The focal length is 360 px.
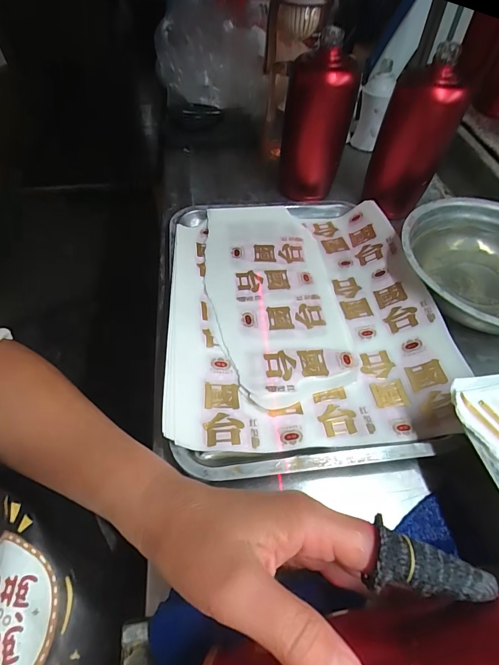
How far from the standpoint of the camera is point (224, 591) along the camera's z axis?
14.2 centimetres

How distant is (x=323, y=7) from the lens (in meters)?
0.43

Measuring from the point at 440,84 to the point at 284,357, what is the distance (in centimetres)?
34.6

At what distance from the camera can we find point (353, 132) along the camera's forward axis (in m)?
0.64

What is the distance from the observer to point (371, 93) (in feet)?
1.89

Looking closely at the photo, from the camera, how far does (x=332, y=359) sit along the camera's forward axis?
35.6 cm

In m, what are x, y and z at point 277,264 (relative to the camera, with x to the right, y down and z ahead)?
(0.033, -0.081, 0.433)

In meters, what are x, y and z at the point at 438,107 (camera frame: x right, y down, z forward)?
(0.211, -0.252, 0.408)

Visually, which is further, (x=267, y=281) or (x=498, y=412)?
(x=267, y=281)

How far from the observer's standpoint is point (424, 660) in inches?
5.73

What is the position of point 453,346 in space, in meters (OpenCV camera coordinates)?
(0.192, 0.013, 0.343)

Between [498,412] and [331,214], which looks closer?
[498,412]

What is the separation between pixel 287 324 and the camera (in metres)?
0.38

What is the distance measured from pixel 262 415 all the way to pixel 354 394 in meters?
0.09

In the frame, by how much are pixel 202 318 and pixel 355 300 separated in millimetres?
172

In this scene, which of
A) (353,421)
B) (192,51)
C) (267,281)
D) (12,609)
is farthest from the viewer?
(192,51)

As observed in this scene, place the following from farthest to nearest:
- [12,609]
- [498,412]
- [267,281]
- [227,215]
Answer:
[227,215], [267,281], [498,412], [12,609]

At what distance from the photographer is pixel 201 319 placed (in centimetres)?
37.4

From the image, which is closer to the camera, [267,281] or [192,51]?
[267,281]

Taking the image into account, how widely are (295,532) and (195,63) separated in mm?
689

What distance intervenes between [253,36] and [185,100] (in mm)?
169

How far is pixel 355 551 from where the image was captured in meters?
0.16

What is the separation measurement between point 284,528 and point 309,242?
1.191 ft
